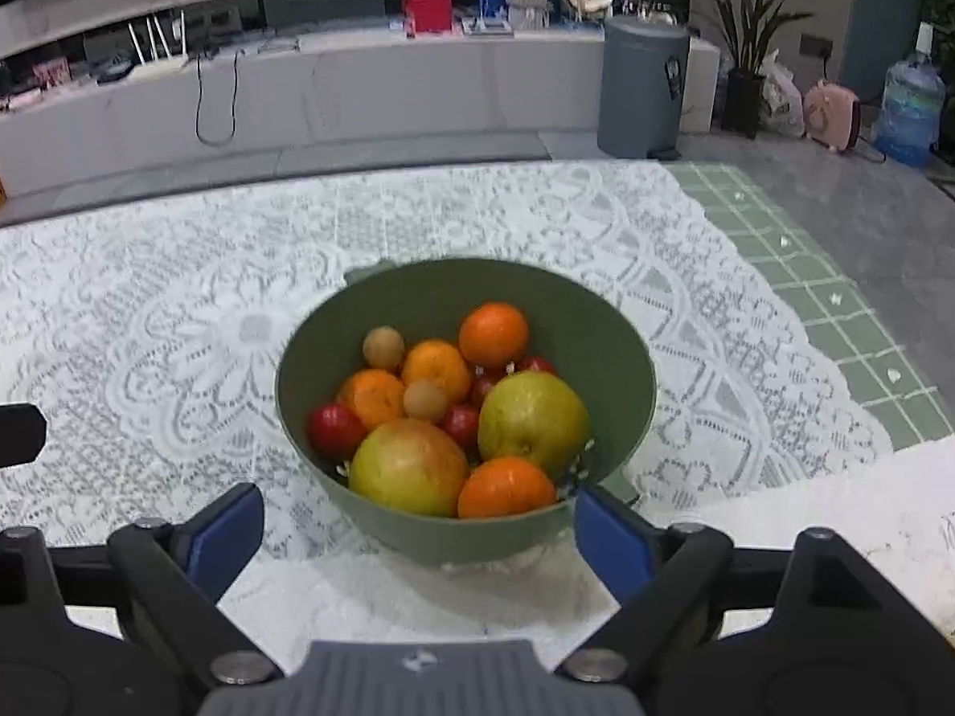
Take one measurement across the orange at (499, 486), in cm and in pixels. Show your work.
Real size ≈ 4.4 cm
Edge pixels: (460, 491), (551, 481)
Apparent size = √((551 − 460)² + (491 − 481)²) = 92 px
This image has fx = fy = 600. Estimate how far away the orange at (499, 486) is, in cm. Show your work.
Distance = focal length × real size / apparent size = 600 × 4.4 / 92 = 28.7 cm
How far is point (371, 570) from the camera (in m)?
0.31
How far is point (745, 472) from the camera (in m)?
0.34
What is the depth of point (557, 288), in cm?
36.2
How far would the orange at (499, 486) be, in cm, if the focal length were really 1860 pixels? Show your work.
Distance = focal length × real size / apparent size = 1860 × 4.4 / 92 = 89.0 cm
